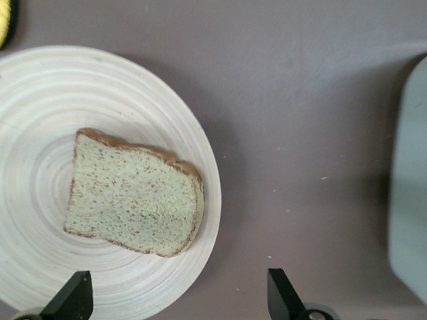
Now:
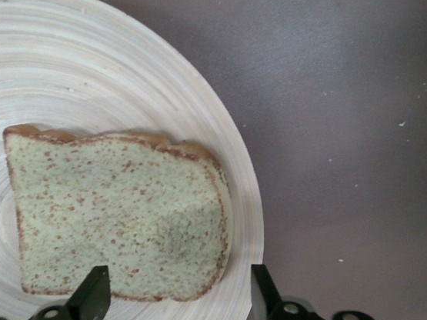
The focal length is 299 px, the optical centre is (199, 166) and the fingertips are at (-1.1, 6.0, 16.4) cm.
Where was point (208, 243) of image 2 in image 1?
[184, 224]
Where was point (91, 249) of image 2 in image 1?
[113, 213]
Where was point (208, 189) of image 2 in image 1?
[191, 193]
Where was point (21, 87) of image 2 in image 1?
[92, 106]
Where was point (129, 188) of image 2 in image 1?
[145, 181]
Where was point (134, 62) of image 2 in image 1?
[164, 109]
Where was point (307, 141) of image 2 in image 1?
[262, 175]
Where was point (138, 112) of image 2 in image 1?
[160, 137]
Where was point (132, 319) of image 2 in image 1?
[128, 263]
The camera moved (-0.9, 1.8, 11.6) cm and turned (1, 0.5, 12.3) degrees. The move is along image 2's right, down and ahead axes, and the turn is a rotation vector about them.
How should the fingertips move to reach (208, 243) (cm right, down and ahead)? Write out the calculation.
Same point in image 1: (184, 224)
Lens distortion: small
Corrected for the turn = (184, 224) rotated by (-1, -0.5, -12.3) degrees = (195, 232)
Disparity in x = 195 - 208 = -13 px
Pixels from centre = 195 - 199 = -4 px
Depth = (focal length × move right - pixels from centre × move ahead) / disparity = (299 × (-0.9) - (-4) × 11.6) / (-13) = (-269.1 - (-46.4)) / (-13) = -222.7 / (-13) = 17.1 cm
Right of the camera = (x - centre x) × depth / focal length = (208 - 199) × 17.1 / 299 = 0.5 cm
Down from the camera = (y - centre y) × depth / focal length = (243 - 166) × 17.1 / 299 = 4.4 cm
From the fingertips = (right, down, depth) - fingertips = (0.5, 4.4, 17.1) - (-1.1, 6.0, 16.4) = (1.6, -1.6, 0.7) cm
Would closing now pinch that exact spot? maybe
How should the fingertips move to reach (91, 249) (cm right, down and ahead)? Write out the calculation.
Same point in image 1: (113, 213)
Lens distortion: small
Corrected for the turn = (113, 213) rotated by (-1, -0.5, -12.3) degrees = (123, 236)
Disparity in x = 123 - 91 = 32 px
Pixels from centre = 123 - 199 = -76 px
Depth = (focal length × move right - pixels from centre × move ahead) / disparity = (299 × (-0.9) - (-76) × 11.6) / 32 = (-269.1 - (-881.6)) / 32 = 612.5 / 32 = 19.1 cm
Right of the camera = (x - centre x) × depth / focal length = (91 - 199) × 19.1 / 299 = -6.9 cm
Down from the camera = (y - centre y) × depth / focal length = (249 - 166) × 19.1 / 299 = 5.3 cm
From the fingertips = (right, down, depth) - fingertips = (-6.9, 5.3, 19.1) - (-1.1, 6.0, 16.4) = (-5.8, -0.7, 2.7) cm
Would closing now pinch that exact spot? no
